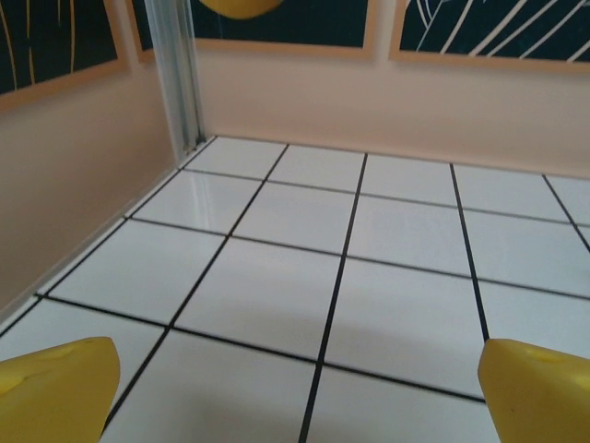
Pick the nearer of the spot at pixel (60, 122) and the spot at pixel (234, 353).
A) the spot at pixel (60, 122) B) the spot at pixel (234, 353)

B

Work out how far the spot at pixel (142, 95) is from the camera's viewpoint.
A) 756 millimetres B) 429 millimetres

B

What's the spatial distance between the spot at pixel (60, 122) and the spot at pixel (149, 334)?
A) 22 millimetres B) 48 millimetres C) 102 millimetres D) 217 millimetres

D

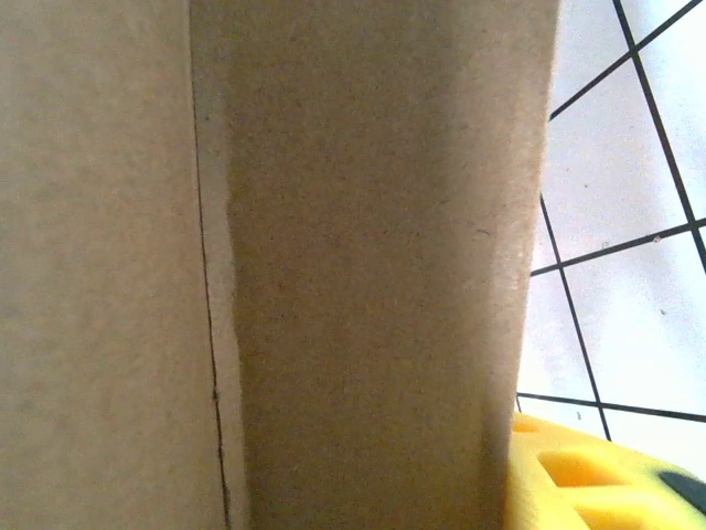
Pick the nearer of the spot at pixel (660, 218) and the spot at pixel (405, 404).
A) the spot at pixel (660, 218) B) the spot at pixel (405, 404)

B

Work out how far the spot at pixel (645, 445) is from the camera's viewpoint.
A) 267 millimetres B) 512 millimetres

A

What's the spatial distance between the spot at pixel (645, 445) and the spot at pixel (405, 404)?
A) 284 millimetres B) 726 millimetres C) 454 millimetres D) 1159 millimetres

A

